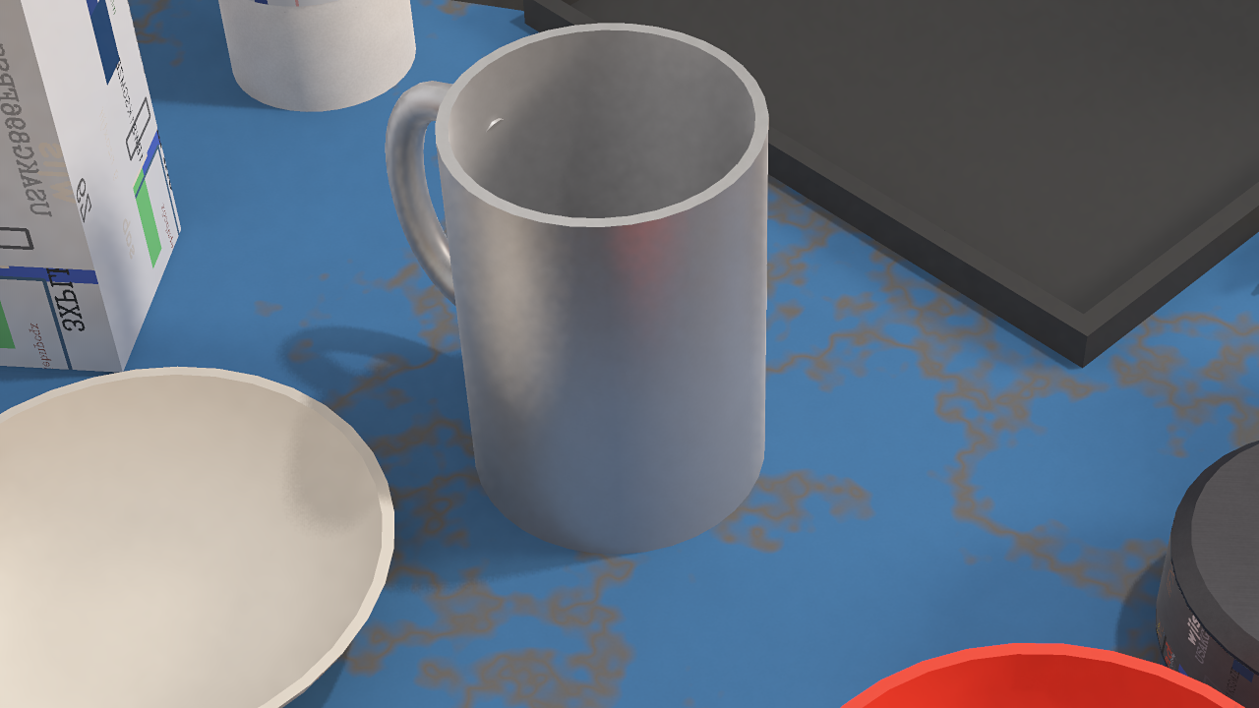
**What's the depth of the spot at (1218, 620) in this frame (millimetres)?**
around 480 mm

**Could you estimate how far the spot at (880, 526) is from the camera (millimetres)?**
around 548 mm

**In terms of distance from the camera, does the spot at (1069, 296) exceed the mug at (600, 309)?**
yes

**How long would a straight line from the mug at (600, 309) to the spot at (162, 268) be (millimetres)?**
around 191 mm

